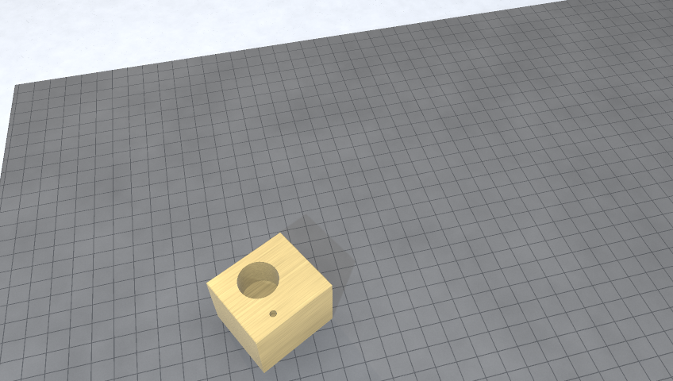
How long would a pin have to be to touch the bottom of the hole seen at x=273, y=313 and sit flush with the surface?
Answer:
roughly 0.6 cm
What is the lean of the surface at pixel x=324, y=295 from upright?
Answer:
roughly 1 deg
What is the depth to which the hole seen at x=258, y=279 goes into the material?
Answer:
roughly 2.6 cm
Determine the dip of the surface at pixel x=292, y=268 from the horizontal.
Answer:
roughly 0 deg
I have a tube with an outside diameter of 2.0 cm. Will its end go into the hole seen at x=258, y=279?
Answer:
yes
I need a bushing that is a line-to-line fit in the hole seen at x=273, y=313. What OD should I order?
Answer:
roughly 0.5 cm
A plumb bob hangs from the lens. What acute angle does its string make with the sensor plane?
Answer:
roughly 51 deg
